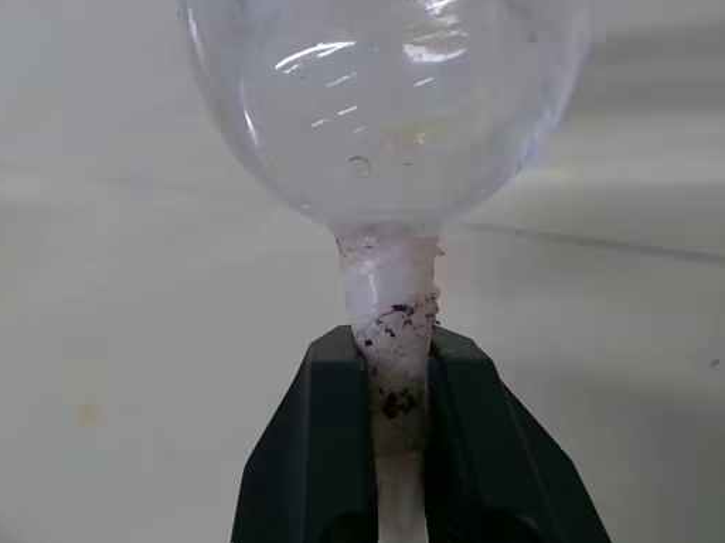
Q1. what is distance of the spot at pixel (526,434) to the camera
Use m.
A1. 0.067 metres

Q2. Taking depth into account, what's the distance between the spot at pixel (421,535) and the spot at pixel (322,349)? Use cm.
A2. 3.1 centimetres

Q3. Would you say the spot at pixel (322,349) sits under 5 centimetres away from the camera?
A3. No

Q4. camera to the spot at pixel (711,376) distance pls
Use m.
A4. 0.140 metres

